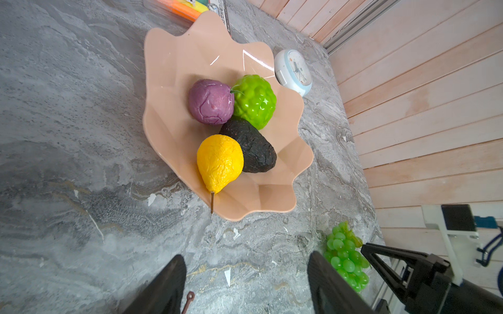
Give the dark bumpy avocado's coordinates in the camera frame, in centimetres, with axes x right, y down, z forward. (1.7, -0.9, 23.2)
